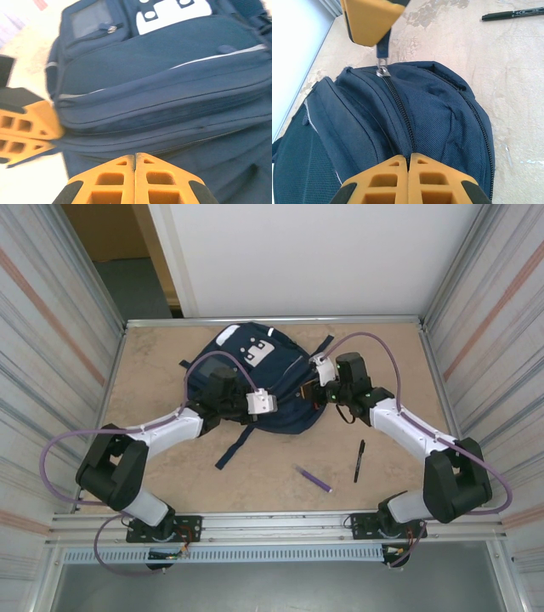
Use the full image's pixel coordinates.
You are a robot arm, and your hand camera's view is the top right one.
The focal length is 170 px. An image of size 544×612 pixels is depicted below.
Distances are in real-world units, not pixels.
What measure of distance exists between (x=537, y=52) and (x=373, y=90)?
0.24 meters

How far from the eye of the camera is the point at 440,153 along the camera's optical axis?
12.0 centimetres

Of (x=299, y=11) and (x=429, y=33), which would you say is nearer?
(x=429, y=33)

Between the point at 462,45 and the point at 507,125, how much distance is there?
0.16 meters

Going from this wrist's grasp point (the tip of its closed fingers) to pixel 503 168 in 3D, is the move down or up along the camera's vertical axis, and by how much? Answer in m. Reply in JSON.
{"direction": "down", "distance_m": 0.039}

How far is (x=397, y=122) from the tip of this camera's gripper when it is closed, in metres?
0.03

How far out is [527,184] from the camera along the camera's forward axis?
167mm

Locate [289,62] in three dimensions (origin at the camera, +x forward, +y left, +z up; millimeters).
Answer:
(558, 394, 132)

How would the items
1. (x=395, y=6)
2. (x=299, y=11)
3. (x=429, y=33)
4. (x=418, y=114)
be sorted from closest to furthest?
(x=395, y=6), (x=418, y=114), (x=429, y=33), (x=299, y=11)

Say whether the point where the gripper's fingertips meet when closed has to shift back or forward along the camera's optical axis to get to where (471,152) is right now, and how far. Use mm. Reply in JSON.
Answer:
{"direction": "forward", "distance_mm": 32}

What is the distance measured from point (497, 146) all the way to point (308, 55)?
67.9cm

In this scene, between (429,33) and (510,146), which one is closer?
(510,146)

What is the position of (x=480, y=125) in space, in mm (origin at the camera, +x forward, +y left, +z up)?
(135, -60, -19)

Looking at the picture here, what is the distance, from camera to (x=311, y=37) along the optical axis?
0.64 meters

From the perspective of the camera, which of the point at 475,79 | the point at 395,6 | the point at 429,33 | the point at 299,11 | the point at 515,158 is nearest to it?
the point at 395,6

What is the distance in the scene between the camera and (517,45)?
246mm

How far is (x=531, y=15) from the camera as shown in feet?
0.85

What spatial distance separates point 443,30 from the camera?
13.23 inches

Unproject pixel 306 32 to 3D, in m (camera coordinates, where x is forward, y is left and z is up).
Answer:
(0.625, 0.380, 0.262)

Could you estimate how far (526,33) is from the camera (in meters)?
0.25

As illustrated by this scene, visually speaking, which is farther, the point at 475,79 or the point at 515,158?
the point at 475,79

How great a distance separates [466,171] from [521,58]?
199 millimetres

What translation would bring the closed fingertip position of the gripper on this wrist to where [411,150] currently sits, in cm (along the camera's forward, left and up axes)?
(1.6, -0.1, 0.3)

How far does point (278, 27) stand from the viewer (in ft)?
1.77

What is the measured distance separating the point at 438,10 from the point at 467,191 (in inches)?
15.91

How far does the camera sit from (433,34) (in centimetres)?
34.4
